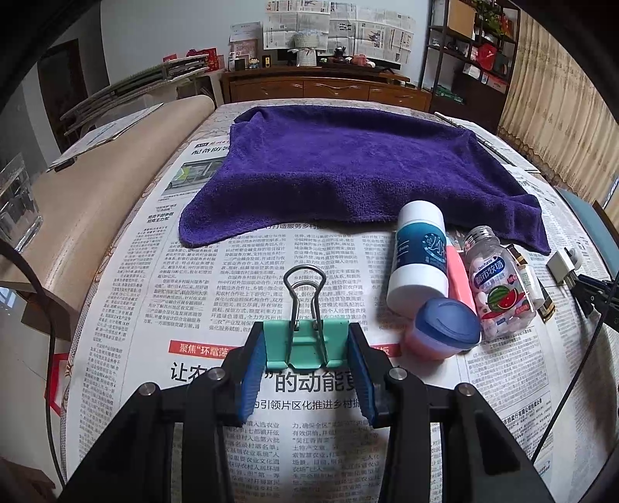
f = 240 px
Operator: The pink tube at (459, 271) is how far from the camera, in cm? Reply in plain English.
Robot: From the viewpoint of this photo, the pink tube at (459, 271) is 14.1 centimetres away.
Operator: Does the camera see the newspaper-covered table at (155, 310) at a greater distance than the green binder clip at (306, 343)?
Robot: yes
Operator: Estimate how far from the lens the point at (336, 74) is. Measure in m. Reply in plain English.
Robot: From where the picture was taken, the point at (336, 74) is about 1.478 metres away.
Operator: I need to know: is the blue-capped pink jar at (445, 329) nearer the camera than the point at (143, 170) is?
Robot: yes
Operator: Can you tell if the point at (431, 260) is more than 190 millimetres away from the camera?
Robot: no
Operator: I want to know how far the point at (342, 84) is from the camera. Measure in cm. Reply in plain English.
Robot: Seen from the camera, the point at (342, 84) lies at a depth of 152.1 centimetres.
